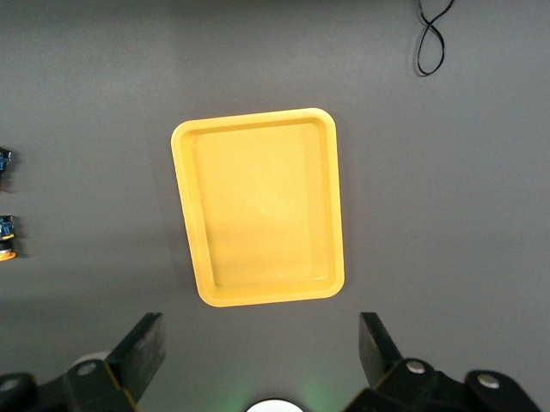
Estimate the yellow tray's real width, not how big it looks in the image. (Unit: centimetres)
~26cm

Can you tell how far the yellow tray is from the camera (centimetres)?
~57cm

